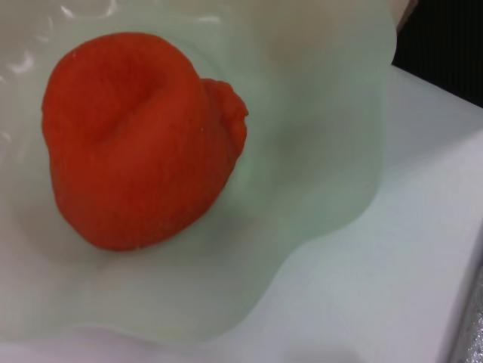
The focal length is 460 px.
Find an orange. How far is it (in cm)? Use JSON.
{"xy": [139, 136], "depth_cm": 15.6}
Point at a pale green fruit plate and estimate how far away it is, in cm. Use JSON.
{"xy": [317, 159], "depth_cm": 19.6}
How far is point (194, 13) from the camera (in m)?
0.247
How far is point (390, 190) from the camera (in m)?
0.228
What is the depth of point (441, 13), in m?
0.203
